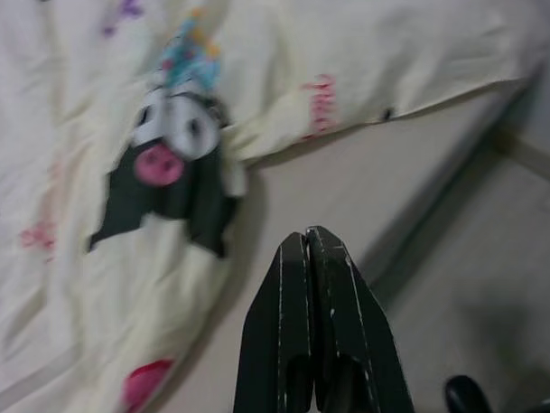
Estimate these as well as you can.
How much farther point (x=418, y=349) is than point (x=369, y=312) from the camera: 74.0 cm.
From the lens, point (x=438, y=315) is about 82.5 cm away.
In this image, the depth of point (x=217, y=358) is roughly 37.5 cm.
Of point (x=20, y=370) and point (x=34, y=159), the one nearer the lens is point (x=20, y=370).
Point (x=24, y=241) lies at roughly 39.4 cm from the camera.
